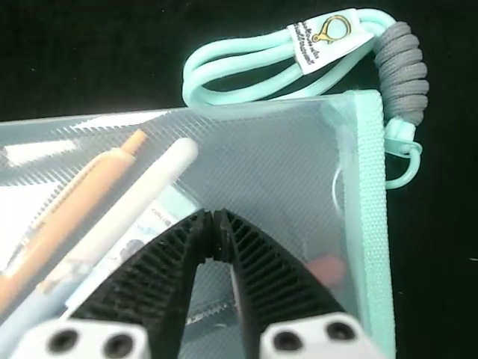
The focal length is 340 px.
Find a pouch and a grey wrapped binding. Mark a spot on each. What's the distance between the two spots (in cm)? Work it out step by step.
Pouch: pixel (371, 224), depth ≈ 13.3 cm
Grey wrapped binding: pixel (403, 63), depth ≈ 13.4 cm
Difference across the image ≈ 6.4 cm
Depth difference = 13.4 − 13.3 = 0.1 cm
Distance = √(difference across the image² + depth difference²) = √(6.4² + 0.1²) = 6.4 cm
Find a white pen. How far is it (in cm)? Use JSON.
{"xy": [127, 209], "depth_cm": 13.9}
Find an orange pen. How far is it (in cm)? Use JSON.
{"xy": [67, 217], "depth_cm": 13.8}
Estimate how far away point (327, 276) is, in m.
0.141
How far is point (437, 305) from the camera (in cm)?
13.9
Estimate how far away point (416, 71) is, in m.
0.134
